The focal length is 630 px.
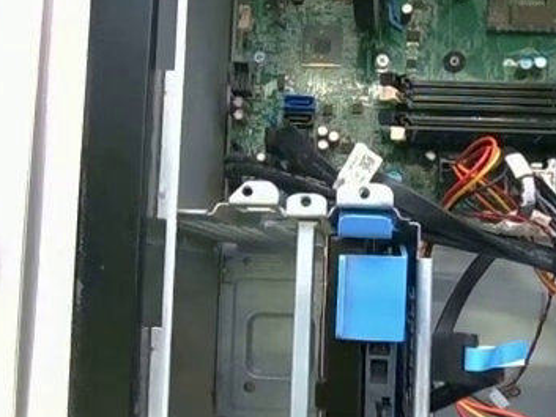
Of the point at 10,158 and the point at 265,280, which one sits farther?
the point at 10,158

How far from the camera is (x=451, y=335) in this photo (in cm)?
17.1

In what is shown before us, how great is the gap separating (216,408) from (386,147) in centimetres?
17.0

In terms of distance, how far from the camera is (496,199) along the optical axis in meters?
0.276

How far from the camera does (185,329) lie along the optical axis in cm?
28.5

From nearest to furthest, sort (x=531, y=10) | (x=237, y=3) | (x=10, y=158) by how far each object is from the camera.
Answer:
(x=531, y=10) → (x=237, y=3) → (x=10, y=158)

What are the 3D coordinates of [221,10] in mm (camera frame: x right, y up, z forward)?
(-27, 98, 323)

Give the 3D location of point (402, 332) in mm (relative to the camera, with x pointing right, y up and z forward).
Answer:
(38, -38, 187)

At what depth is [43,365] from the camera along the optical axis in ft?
1.206

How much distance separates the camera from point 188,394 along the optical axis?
11.20 inches

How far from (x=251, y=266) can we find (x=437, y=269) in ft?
0.338

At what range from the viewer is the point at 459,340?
168 millimetres

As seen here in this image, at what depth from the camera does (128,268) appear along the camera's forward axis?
18.3 cm

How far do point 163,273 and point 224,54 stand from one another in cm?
17.5

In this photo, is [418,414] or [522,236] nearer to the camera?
[418,414]

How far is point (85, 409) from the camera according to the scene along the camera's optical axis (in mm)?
180

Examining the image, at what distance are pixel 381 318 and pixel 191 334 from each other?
13.3 cm

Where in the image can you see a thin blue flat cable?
(490, 356)
